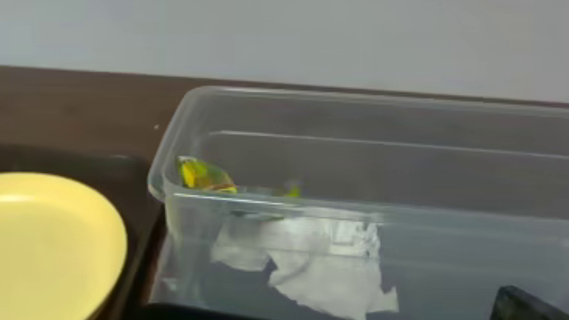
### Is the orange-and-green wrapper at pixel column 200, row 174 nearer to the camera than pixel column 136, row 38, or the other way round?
orange-and-green wrapper at pixel column 200, row 174

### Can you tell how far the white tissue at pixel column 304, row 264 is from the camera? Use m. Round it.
0.28

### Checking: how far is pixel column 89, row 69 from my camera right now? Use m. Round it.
0.61

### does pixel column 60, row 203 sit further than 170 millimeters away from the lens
Yes

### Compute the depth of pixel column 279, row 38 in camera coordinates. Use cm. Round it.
58

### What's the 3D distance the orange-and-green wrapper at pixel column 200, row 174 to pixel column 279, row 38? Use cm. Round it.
34

